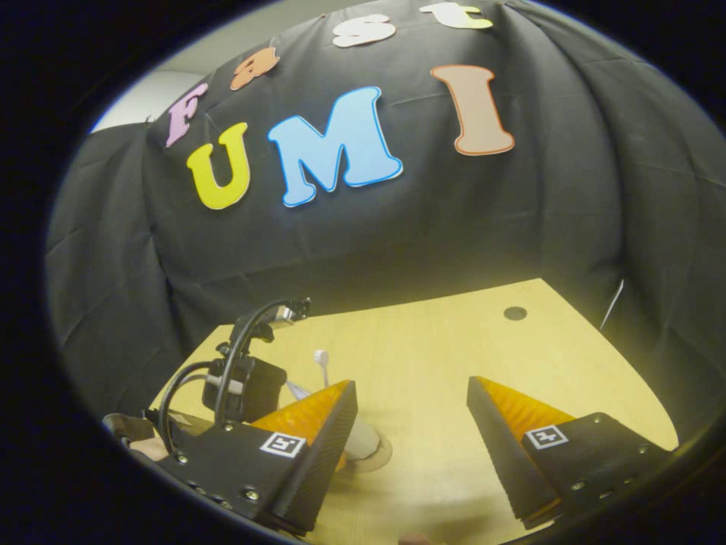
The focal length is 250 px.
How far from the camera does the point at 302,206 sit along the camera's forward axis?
24.93 inches

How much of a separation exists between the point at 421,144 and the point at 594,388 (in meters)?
0.66

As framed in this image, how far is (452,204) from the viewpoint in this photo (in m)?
0.53

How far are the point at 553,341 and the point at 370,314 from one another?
46.9 cm

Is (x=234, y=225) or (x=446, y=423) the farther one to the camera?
(x=234, y=225)

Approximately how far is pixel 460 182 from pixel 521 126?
0.24m

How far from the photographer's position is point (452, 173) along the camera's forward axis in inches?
19.46

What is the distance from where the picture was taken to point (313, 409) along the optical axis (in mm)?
107

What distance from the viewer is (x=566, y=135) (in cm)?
34.5

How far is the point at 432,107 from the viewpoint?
0.43 m

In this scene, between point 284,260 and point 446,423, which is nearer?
point 446,423

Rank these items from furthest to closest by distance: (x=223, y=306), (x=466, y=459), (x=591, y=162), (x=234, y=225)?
(x=223, y=306), (x=234, y=225), (x=591, y=162), (x=466, y=459)

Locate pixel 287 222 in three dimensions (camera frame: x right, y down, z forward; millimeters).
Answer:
(-220, -160, 664)

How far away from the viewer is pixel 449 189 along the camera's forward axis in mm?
514

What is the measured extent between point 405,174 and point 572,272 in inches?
21.92

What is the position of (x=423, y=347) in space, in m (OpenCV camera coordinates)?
(0.124, 0.178, 0.476)

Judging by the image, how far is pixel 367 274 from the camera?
0.67m

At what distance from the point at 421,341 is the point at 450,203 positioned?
0.37 m

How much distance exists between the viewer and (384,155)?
0.52m

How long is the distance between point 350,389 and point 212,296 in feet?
3.09

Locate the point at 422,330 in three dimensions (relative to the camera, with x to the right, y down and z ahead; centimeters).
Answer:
(13.4, 15.2, 53.3)

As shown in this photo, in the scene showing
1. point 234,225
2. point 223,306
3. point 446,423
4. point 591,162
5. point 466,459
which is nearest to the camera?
point 466,459

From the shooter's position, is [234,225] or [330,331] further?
[234,225]
